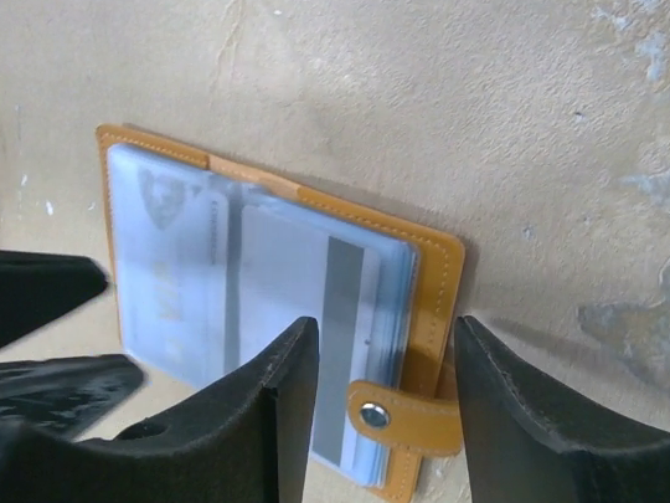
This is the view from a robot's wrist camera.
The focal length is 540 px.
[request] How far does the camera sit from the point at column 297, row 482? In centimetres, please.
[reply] 11.4 centimetres
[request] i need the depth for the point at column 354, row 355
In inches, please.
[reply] 6.8 inches
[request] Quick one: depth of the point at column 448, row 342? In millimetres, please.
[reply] 157 millimetres
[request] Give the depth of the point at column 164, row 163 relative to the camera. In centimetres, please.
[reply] 20.2 centimetres
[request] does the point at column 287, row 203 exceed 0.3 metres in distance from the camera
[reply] no
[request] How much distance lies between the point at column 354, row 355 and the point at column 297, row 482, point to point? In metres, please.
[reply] 0.062 metres
